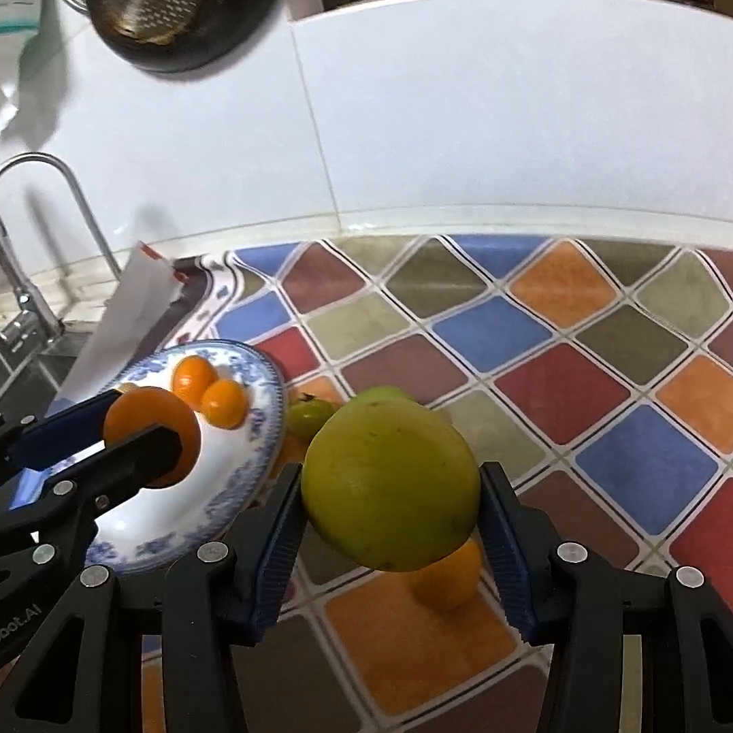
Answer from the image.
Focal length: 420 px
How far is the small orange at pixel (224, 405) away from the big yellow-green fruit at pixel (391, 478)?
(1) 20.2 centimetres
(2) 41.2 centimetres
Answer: (1)
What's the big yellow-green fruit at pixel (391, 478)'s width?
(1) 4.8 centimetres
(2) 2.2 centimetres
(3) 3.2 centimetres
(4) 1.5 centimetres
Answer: (1)
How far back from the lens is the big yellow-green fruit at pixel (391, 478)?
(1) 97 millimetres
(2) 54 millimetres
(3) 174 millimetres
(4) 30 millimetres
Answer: (1)
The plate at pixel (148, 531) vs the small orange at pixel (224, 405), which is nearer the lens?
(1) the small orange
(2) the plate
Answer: (2)
